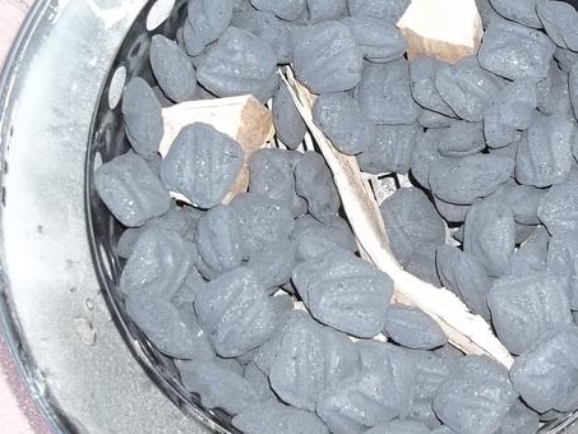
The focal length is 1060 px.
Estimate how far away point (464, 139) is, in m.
0.715
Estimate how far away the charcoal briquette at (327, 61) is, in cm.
70.9
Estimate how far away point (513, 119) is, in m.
0.699
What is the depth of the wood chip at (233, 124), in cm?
71.6
